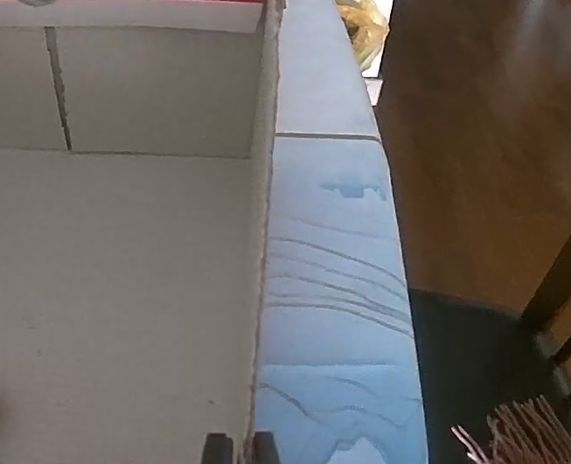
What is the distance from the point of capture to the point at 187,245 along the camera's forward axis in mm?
300

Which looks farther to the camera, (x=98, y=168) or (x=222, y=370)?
(x=98, y=168)

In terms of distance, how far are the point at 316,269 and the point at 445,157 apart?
1262 millimetres

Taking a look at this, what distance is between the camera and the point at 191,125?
315mm

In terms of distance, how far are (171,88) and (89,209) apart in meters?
0.07

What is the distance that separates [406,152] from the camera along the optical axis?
150.3 cm

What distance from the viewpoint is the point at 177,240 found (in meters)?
0.30

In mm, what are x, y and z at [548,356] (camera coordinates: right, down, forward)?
(291, 131, 663)

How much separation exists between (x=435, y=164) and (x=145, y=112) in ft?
4.08

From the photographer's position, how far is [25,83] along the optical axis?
29.5 centimetres

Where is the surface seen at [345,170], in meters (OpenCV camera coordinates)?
(0.033, -0.033, 0.352)

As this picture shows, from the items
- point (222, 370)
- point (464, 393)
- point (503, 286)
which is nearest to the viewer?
point (222, 370)

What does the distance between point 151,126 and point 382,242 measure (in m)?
0.13

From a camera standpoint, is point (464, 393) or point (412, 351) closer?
point (412, 351)

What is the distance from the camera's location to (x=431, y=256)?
4.238ft

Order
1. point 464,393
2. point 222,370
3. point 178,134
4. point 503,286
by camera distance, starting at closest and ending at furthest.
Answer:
point 222,370 < point 178,134 < point 464,393 < point 503,286

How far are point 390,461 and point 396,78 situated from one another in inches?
61.17

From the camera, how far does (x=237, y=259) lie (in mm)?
298

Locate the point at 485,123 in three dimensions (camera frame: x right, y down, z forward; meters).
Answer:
(0.514, -0.284, 1.603)

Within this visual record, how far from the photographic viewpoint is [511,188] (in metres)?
1.45

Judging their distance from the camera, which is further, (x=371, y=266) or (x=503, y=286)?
(x=503, y=286)

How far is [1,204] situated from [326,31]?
24.9cm

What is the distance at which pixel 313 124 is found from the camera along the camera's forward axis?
373 millimetres
